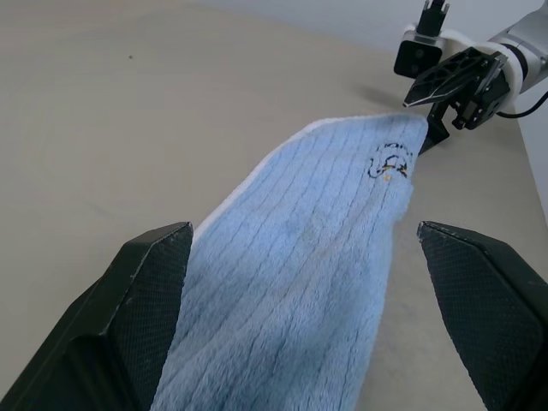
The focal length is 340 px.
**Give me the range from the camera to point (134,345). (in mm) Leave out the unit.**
64

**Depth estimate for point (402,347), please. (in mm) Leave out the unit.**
175

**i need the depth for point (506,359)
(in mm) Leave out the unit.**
65

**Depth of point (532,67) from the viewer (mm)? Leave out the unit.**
302

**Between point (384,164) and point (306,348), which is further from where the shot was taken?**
point (384,164)

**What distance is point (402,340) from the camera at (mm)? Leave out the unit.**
177

